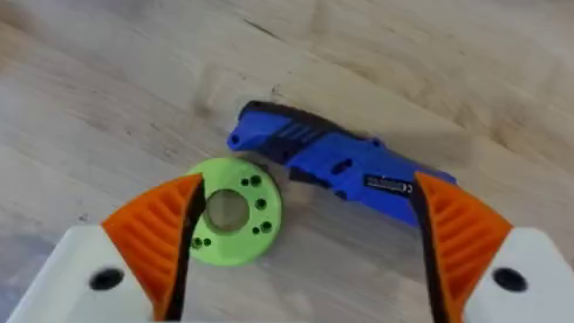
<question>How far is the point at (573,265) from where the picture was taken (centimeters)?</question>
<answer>roughly 37.1 cm</answer>
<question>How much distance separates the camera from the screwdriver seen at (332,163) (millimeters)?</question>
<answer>roughly 324 mm</answer>
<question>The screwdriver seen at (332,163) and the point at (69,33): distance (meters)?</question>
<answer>roughly 0.242 m</answer>
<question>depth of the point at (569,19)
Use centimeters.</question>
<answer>roughly 36.3 cm</answer>
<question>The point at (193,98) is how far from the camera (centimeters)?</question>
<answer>roughly 36.2 cm</answer>
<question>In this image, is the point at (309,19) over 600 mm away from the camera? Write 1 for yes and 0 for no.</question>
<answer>0</answer>
